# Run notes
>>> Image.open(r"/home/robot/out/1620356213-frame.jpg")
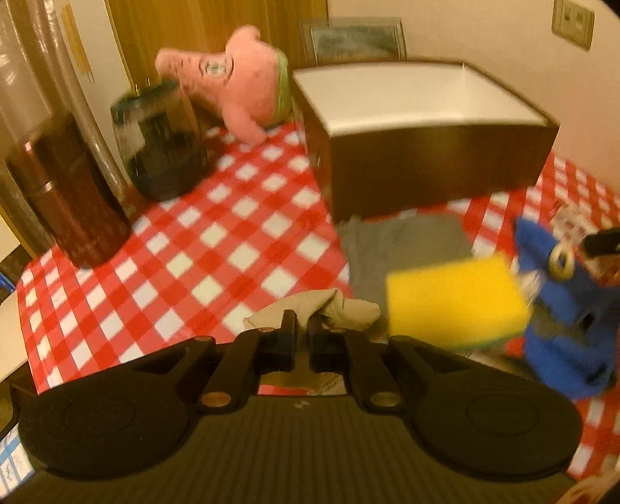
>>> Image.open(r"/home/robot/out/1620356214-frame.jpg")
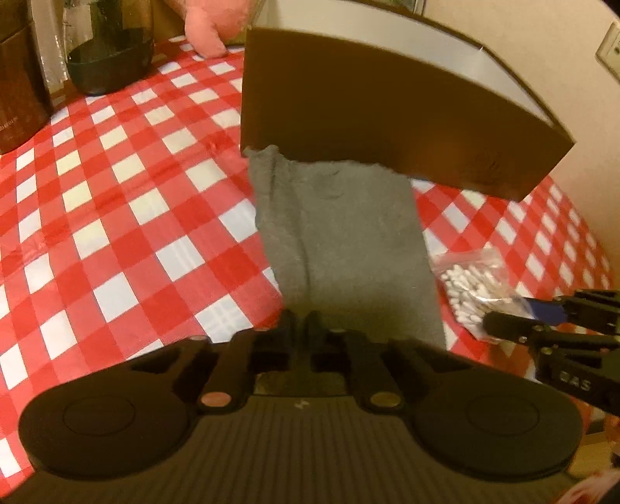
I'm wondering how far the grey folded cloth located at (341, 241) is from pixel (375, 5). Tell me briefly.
Around 34.6 centimetres.

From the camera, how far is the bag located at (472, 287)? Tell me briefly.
Around 18.4 centimetres.

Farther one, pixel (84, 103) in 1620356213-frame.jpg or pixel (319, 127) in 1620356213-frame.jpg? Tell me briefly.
Pixel (84, 103) in 1620356213-frame.jpg, I'd say.

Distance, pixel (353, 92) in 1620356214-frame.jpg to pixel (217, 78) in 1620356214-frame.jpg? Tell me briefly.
Around 20.7 centimetres, point to point.

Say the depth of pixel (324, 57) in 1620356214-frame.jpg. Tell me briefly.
Maybe 15.9 centimetres.

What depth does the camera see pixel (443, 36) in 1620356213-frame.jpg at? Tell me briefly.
About 42.5 centimetres.

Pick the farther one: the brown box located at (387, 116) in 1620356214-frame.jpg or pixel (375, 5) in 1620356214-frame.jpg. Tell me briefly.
Farther: pixel (375, 5) in 1620356214-frame.jpg

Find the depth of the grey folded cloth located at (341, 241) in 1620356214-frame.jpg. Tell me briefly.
About 20.6 centimetres.

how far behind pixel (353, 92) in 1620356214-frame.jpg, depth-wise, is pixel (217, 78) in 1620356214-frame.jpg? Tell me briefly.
Just about 11.8 centimetres.

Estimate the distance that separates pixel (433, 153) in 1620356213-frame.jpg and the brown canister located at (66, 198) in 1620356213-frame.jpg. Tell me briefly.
Close to 41.1 centimetres.

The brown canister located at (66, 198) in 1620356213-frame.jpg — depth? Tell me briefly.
Roughly 25.0 centimetres.

